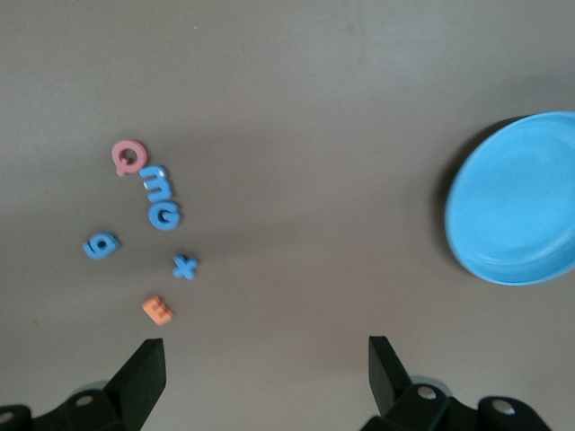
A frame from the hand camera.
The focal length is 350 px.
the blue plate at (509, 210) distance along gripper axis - 24 cm
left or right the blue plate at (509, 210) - right
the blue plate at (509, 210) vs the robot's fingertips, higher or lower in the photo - higher
